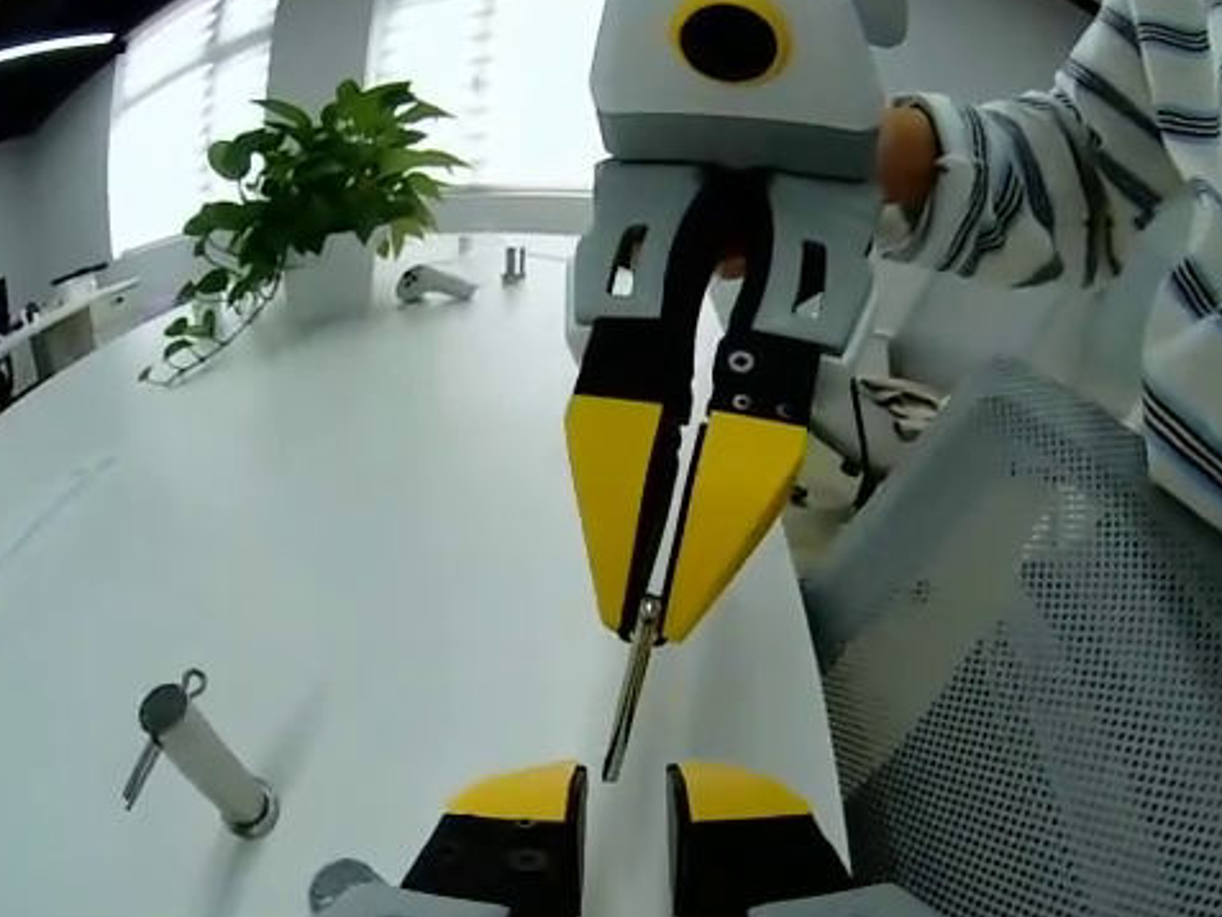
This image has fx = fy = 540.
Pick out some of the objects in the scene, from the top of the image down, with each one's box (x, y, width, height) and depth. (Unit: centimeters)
1. green potted plant: [141, 79, 323, 305]; 51.6 cm
2. small metal cylinder: [138, 674, 141, 164]; 10.6 cm

